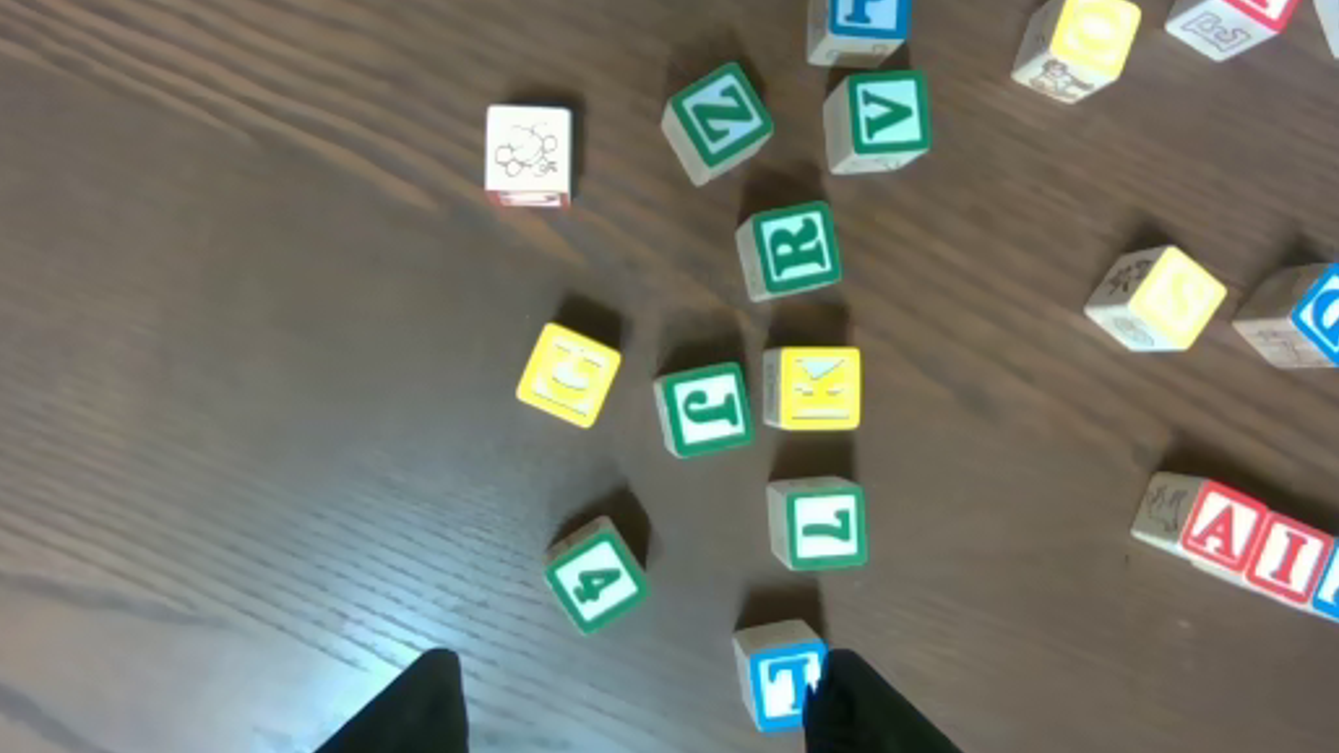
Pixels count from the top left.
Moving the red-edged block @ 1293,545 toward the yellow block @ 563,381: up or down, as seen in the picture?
Up
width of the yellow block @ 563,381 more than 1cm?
Yes
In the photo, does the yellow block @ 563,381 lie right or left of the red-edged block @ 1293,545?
Left
